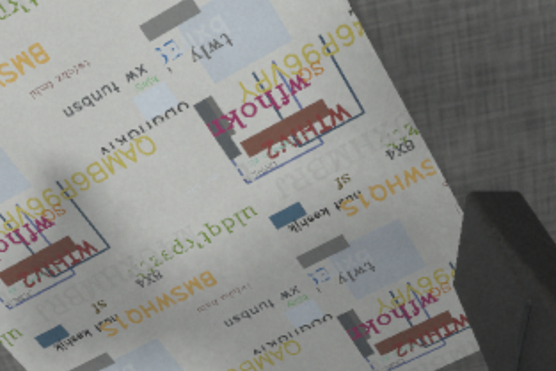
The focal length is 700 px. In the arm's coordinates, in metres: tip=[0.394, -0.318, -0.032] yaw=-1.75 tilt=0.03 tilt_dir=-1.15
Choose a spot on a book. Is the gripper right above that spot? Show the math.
Book: pixel (130, 105)
Spot straight below the gripper: (203, 110)
Error right in the image ~ -0.017 m
Error up in the image ~ 0.001 m
Image right, in the arm's axes = (cos(yaw), sin(yaw)) = (cos(-1.75), sin(-1.75)) = (-0.178, -0.984)
Image up, in the arm's axes = (-sin(yaw), cos(yaw)) = (0.984, -0.178)
Move = error right * image right + error up * image up = -0.017 * (-0.178, -0.984) + 0.001 * (0.984, -0.178) = (0.004, 0.017) m
Goal = tip + move = (0.394, -0.318) + (0.004, 0.017) = (0.398, -0.301) m
Length of the move = sqrt(0.004**2 + 0.017**2) = 0.017 m
Lined up (within 0.02 m)? 0.017 < 0.02, so yes
